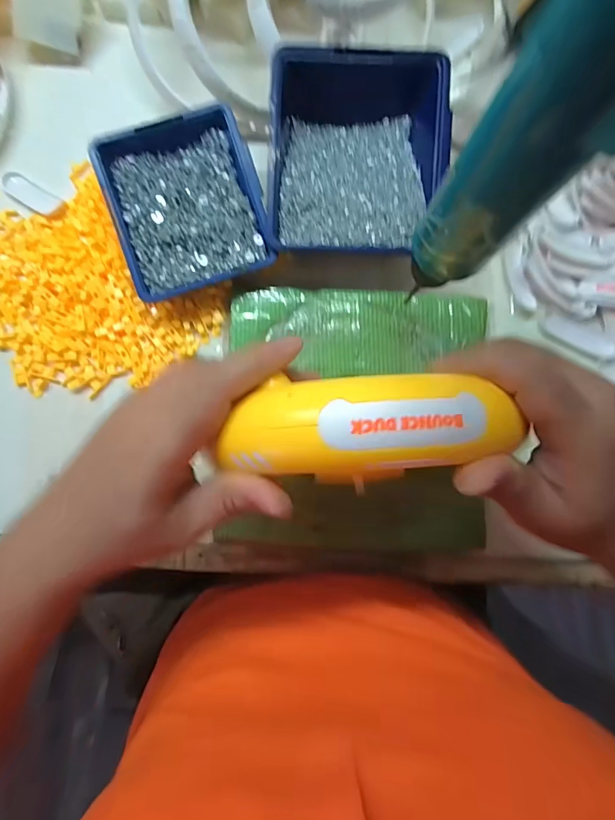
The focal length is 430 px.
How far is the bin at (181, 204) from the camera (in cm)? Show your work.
Edge pixels: (161, 120), (214, 285)
True size ≈ 14.8 cm
Apparent size = √((214 - 161)² + (285 - 120)²) = 173 px
Distance = focal length × true size / apparent size = 430 × 14.8 / 173 = 36.8 cm
